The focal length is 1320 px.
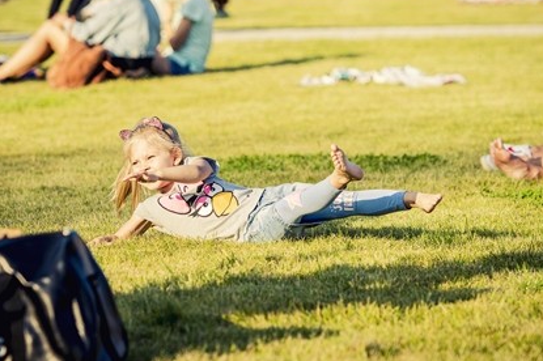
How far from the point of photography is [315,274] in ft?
19.8

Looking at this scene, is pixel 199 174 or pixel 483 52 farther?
pixel 483 52

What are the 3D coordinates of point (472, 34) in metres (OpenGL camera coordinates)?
(2.80, 2.03, -18.33)

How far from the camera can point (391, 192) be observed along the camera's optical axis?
6608 mm

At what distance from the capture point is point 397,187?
8.42 metres

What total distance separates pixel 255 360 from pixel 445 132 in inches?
255

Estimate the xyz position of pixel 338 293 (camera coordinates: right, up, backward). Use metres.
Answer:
(0.29, -0.48, -5.68)

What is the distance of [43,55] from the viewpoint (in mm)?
14154

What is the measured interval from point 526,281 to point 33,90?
8779mm

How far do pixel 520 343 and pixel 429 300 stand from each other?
657mm

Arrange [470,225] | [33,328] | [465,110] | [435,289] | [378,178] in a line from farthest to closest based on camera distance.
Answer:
[465,110] → [378,178] → [470,225] → [435,289] → [33,328]

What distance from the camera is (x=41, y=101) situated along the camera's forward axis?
1296cm

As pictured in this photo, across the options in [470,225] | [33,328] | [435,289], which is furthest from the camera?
[470,225]

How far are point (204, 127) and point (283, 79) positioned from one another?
9.65 ft

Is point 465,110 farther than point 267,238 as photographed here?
Yes

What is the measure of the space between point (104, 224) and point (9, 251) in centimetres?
306

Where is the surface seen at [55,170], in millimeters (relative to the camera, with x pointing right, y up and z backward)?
(-1578, 72, -9668)

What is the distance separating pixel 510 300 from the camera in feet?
18.3

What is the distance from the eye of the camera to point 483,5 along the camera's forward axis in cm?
2278

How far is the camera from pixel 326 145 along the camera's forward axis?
10.5 m

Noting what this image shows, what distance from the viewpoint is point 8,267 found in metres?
4.39

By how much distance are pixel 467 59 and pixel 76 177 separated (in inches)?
292

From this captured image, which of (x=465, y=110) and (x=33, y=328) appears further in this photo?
(x=465, y=110)
